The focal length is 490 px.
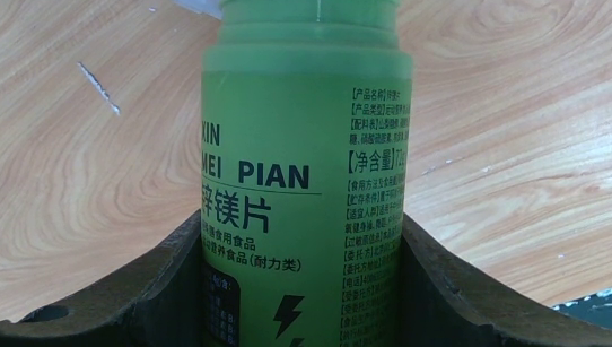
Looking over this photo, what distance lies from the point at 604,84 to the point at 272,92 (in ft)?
0.442

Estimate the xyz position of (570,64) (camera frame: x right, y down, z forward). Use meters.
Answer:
(0.090, -0.037, 0.164)

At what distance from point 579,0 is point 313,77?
0.108 meters

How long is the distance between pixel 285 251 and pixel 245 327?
20 millimetres

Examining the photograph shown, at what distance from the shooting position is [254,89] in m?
0.096

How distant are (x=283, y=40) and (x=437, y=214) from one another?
138mm

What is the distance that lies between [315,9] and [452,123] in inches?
4.02

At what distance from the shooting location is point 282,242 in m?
0.099

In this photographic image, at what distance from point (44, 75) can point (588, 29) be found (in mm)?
184

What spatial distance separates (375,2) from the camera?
3.87 inches

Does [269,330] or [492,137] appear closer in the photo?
[269,330]

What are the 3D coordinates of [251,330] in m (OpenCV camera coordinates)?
(-0.012, 0.033, 0.104)

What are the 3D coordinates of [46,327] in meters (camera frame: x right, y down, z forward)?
(-0.033, 0.020, 0.063)

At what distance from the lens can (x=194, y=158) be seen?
7.59 inches

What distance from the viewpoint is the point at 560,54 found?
162 millimetres

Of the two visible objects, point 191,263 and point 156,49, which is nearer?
point 191,263

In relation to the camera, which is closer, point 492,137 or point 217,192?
point 217,192

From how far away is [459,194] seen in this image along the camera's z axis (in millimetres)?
203

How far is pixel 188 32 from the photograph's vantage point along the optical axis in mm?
159

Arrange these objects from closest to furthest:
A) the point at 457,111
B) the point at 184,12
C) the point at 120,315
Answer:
the point at 120,315 < the point at 184,12 < the point at 457,111

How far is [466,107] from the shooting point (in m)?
0.176

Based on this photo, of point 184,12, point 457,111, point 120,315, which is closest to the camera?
point 120,315

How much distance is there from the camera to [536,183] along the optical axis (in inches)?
7.83
